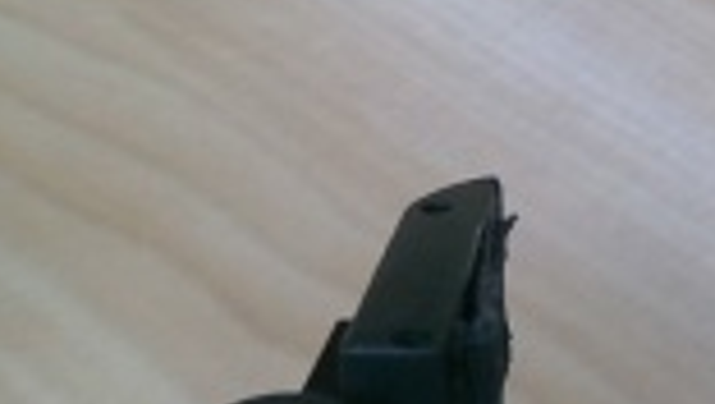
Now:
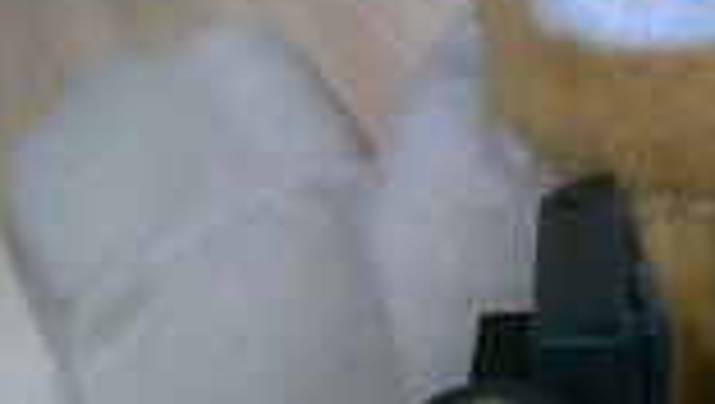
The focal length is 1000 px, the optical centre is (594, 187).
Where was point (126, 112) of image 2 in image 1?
out of view
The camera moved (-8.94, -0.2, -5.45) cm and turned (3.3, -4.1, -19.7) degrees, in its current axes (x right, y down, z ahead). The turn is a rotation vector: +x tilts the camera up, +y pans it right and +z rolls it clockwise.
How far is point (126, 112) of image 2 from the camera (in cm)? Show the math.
Same point in image 1: out of view, so can't triangulate
Estimated depth ≈ 22.7 cm
